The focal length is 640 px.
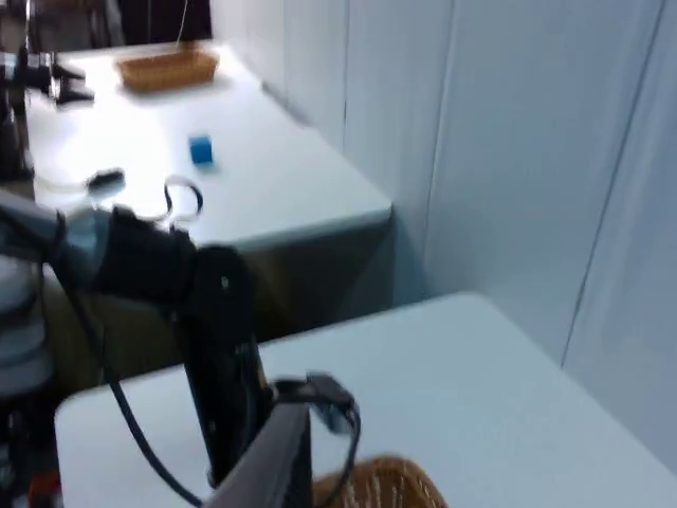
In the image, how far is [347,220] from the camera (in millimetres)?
1344

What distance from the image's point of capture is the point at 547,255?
91.7cm

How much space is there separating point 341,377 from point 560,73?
496 mm

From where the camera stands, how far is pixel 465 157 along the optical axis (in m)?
1.05

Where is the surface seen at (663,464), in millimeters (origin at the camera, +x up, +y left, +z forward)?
(-240, -408, 813)

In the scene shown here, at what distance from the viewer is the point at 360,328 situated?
1.02 meters

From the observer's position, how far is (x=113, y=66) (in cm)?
211.3

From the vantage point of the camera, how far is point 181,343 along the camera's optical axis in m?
0.47

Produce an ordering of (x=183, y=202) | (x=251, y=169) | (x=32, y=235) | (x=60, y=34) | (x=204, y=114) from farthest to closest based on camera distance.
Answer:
1. (x=60, y=34)
2. (x=204, y=114)
3. (x=251, y=169)
4. (x=183, y=202)
5. (x=32, y=235)

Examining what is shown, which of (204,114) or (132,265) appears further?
(204,114)

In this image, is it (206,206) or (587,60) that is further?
(206,206)

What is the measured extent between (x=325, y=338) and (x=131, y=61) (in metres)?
1.45

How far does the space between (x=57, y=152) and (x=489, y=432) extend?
120.1 cm

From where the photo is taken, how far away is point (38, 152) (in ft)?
5.01

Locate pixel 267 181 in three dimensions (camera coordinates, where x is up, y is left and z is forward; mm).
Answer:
(207, 159, 1461)

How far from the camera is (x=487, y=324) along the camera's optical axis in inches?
41.12

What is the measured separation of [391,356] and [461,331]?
13.2cm

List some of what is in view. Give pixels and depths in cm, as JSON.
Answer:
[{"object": "blue block", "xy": [200, 148], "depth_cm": 151.4}, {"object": "small basket", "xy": [167, 68], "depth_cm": 210.2}]
